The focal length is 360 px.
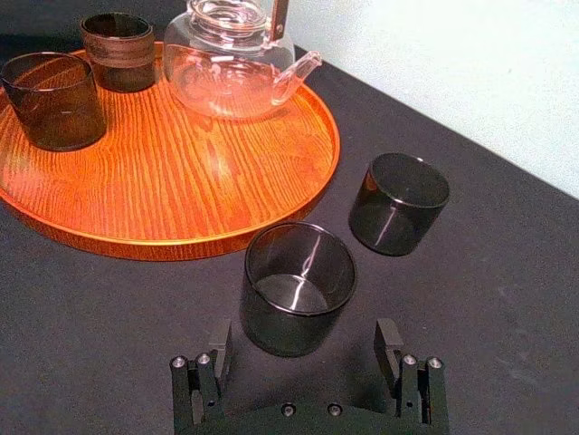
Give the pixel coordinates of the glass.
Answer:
(298, 288)

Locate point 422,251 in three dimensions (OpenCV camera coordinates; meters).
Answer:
(0.111, 0.024, 0.302)

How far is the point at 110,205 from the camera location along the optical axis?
27.7cm

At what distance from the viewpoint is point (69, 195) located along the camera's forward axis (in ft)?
0.909

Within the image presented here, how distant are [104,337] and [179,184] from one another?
14.0cm

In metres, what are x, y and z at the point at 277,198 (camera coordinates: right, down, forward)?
(-0.013, -0.022, 0.314)

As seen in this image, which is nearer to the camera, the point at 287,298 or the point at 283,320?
the point at 283,320

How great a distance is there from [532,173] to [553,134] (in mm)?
51

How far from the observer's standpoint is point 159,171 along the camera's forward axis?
313 millimetres

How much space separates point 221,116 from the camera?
368 millimetres

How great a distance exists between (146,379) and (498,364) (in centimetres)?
22.8

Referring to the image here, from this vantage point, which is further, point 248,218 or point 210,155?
point 210,155

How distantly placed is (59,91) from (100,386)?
219 mm

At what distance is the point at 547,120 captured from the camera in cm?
39.5

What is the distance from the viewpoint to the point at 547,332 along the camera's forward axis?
0.266 metres

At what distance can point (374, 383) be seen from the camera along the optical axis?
0.720 ft

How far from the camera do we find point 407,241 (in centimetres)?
27.9

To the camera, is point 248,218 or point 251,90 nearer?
point 248,218
